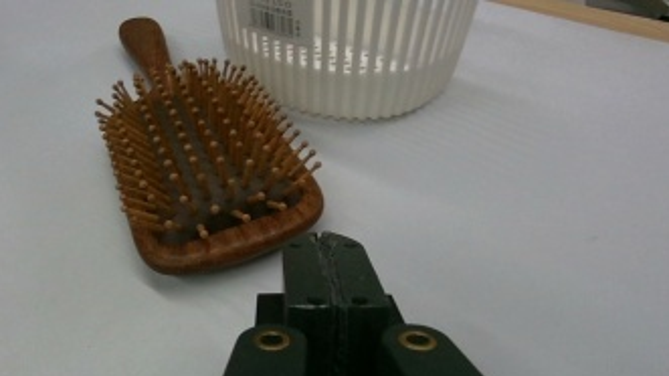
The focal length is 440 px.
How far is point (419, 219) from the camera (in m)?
0.199
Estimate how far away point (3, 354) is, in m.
0.161
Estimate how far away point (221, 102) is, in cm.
21.3
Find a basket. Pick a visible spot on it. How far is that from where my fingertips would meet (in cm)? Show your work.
Where the fingertips would meet: at (316, 267), depth ≈ 11.2 cm
Basket: at (350, 49), depth ≈ 21.5 cm
Ahead = object depth − fingertip depth = 21.5 − 11.2 = 10.3 cm
Right of the fingertips ≈ 2.5 cm
Down from the fingertips ≈ -10.1 cm
Total distance = √(ahead² + right² + down²) = √(10.3² + 2.5² + (-10.1)²) = 14.6 cm
